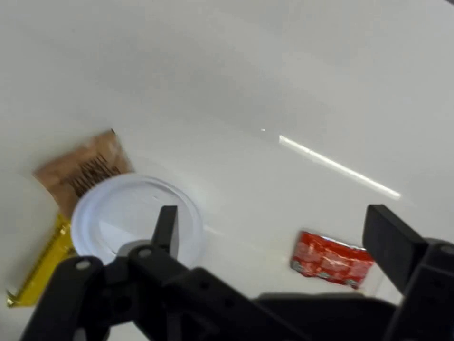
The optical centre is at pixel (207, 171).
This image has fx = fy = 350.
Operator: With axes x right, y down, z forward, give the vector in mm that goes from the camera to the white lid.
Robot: (-68, 32, 258)
